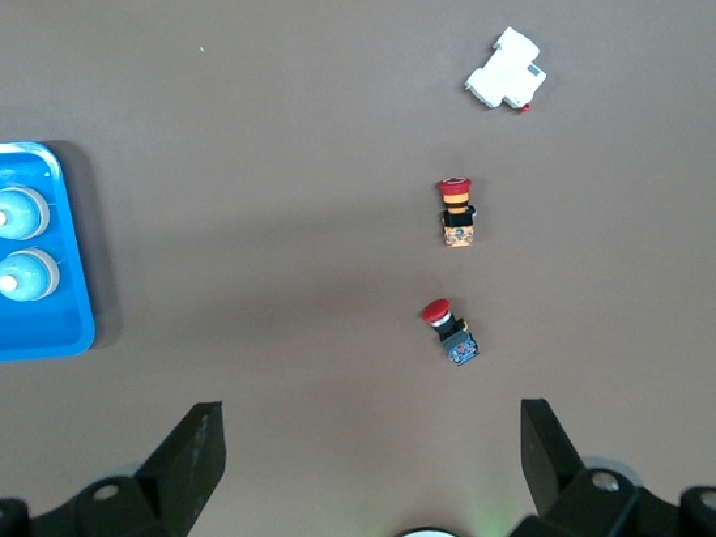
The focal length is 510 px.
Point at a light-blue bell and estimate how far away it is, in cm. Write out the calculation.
Position in the image: (17, 216)
Opposite edges: (16, 187), (16, 239)
Apparent size = 239 − 187 = 52 px
True size ≈ 6.1 cm
Depth = focal length × true size / apparent size = 510 × 6.1 / 52 = 59.8 cm
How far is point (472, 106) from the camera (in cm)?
58.5
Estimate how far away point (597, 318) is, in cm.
63.0
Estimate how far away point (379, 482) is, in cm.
67.8
